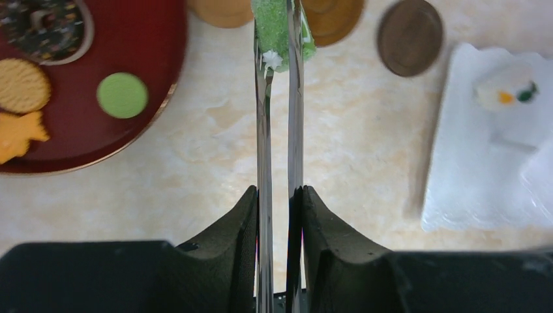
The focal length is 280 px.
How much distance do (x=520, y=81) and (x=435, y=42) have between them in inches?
4.20

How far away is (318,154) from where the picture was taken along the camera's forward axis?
352mm

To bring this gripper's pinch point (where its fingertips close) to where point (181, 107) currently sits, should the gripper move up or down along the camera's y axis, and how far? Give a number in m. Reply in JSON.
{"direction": "up", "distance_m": 0.072}

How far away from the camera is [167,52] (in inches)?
11.33

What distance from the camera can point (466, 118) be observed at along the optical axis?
1.252 feet

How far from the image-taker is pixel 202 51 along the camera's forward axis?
0.982 feet

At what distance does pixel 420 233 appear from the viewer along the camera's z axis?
41.3 cm

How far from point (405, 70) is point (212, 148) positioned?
0.254 meters

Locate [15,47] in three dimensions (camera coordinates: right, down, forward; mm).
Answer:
(-223, -91, 235)

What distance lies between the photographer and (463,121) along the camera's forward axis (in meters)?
0.381

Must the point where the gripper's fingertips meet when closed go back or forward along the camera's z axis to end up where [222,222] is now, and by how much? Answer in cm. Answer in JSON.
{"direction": "back", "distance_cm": 5.4}

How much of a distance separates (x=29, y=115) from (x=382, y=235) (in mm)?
435

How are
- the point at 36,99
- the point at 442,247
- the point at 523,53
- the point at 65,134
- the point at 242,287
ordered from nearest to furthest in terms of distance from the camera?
the point at 242,287
the point at 36,99
the point at 65,134
the point at 523,53
the point at 442,247

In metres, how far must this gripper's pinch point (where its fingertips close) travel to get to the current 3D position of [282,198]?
0.208

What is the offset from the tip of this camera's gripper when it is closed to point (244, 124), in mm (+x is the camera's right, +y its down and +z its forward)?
(-43, -56, 176)

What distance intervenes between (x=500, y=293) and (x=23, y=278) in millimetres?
53

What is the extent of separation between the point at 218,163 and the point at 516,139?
423 millimetres

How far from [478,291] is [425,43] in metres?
0.383

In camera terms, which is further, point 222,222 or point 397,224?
point 397,224

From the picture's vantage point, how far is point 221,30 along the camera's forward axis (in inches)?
11.77

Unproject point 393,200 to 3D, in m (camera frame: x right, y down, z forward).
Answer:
(0.156, 0.061, 0.391)

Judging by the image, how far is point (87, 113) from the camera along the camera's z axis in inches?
11.21

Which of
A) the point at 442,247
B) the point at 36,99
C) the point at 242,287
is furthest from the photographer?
the point at 442,247

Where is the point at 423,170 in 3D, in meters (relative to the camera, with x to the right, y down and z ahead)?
(0.199, 0.020, 0.391)

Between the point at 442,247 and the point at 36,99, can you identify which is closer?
the point at 36,99

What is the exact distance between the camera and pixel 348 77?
1.113 ft

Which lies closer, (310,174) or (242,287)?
(242,287)
